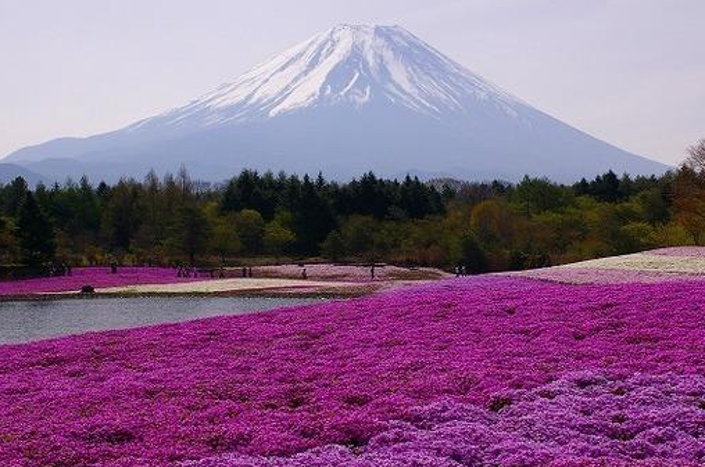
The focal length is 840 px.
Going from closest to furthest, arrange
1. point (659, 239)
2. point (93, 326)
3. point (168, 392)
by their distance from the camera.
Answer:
point (168, 392) < point (93, 326) < point (659, 239)

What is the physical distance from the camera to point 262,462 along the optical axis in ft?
41.5

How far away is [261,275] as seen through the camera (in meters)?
77.4

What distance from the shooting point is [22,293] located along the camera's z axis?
203ft

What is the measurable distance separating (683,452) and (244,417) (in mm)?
7461

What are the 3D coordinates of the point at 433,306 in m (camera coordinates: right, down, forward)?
(2.84, 2.58, 29.39)

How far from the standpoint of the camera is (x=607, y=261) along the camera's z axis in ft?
179

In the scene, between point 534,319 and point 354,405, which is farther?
point 534,319

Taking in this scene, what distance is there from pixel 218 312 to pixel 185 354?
23396 mm

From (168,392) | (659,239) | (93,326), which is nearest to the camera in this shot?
(168,392)

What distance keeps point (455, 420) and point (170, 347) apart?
11956 millimetres

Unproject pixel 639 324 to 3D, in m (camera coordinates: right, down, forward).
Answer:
(7.99, 2.56, 23.23)

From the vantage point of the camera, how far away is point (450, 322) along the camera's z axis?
26039 mm

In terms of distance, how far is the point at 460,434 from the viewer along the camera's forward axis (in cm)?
1364

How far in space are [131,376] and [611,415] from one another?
1100cm

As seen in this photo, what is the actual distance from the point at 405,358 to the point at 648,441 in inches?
313

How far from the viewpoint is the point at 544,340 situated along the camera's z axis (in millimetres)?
21711

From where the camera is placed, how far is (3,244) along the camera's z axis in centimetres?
7819

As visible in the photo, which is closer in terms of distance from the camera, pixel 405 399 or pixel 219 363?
pixel 405 399

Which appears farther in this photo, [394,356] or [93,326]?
[93,326]

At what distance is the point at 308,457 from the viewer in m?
12.9

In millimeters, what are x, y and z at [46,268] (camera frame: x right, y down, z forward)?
(-27970, 3186, 77916)

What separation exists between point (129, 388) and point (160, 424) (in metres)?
3.41
